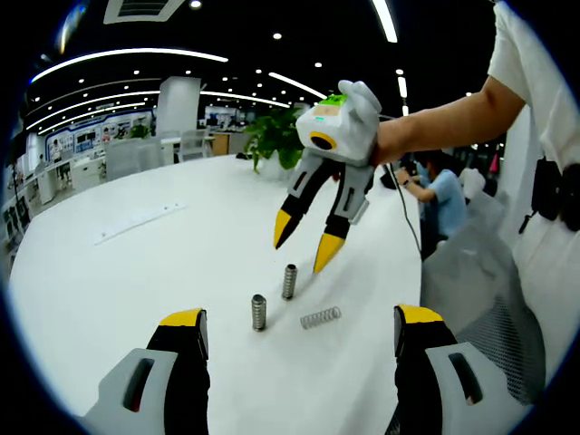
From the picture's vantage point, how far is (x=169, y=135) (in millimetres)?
2843

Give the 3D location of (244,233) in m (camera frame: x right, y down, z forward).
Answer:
(-0.111, 0.026, 0.393)

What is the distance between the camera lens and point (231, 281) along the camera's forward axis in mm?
270

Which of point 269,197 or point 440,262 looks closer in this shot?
point 440,262

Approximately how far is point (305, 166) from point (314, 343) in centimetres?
21.8

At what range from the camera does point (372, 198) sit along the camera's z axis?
73.6 cm

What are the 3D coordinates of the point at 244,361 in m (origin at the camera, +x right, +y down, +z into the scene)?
(-0.058, 0.153, 0.163)

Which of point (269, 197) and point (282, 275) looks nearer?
point (282, 275)

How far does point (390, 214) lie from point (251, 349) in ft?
1.931

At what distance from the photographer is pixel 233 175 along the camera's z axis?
30.64 inches

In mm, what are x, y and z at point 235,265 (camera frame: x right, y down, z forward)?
(-103, 75, 301)

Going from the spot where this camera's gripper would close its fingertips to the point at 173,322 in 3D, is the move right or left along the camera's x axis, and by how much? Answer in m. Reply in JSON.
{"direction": "left", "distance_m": 0.067}

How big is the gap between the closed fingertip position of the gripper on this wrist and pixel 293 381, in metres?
0.115

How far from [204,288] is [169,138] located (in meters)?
3.658

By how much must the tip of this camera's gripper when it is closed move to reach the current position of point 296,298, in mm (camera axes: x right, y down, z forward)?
(-4, 53, 144)

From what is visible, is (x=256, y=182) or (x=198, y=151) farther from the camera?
(x=198, y=151)

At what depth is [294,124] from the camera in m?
0.651

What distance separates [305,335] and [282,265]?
0.444ft

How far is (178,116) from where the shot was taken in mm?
4054

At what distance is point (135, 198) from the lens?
47.2 cm

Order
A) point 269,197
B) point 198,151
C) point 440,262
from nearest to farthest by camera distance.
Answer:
point 440,262 < point 269,197 < point 198,151

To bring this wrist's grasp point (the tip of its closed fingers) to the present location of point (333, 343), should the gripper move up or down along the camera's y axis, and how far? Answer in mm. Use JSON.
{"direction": "down", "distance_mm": 91}

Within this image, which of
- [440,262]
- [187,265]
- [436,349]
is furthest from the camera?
[440,262]

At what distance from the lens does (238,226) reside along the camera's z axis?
416 millimetres

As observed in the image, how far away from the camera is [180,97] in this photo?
382.6 cm

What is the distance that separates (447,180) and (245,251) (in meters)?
1.038

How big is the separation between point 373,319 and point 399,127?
0.266 meters
